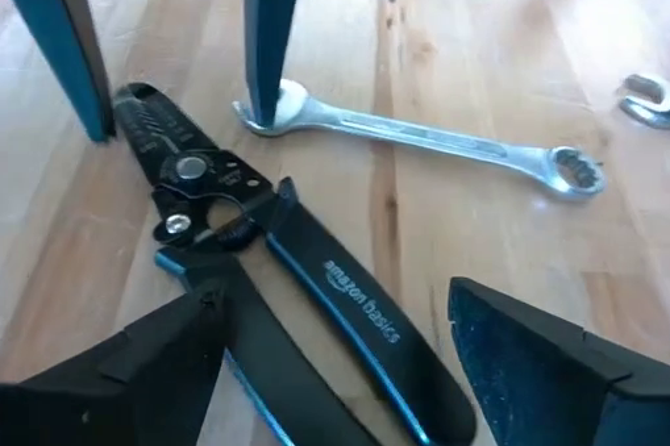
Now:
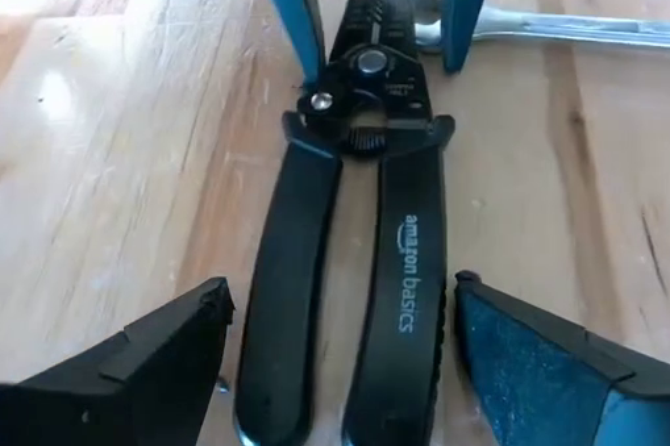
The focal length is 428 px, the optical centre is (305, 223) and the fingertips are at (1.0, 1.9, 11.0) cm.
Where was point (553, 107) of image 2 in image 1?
[374, 189]
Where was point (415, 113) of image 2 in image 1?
[259, 189]
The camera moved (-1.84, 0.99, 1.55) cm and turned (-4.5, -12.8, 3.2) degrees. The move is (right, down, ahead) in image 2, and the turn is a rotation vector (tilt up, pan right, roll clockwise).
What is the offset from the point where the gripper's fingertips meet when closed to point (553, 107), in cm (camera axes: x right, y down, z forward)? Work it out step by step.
Same point in image 1: (374, 189)
Lens distortion: small
With the camera's turn undone = (374, 189) rotated by (4.5, 12.8, -3.2) degrees = (476, 145)
Disparity in x = 476 - 553 = -77 px
Pixels from centre = 476 - 305 = 171 px
Depth = (focal length * move right - pixels from centre * move ahead) / disparity = (428 * (-1.84) - 171 * 1.55) / (-77) = (-787.52 - 265.05) / (-77) = -1052.57 / (-77) = 13.7 cm
Right of the camera = (x - centre x) * depth / focal length = (553 - 305) * 13.7 / 428 = 7.9 cm
Down from the camera = (y - centre y) * depth / focal length = (107 - 223) * 13.7 / 428 = -3.7 cm
Offset = (right, down, depth) - fingertips = (7.9, -3.7, 13.7) - (1.0, 1.9, 11.0) = (6.9, -5.6, 2.7) cm
Would the fingertips close on that exact spot? no
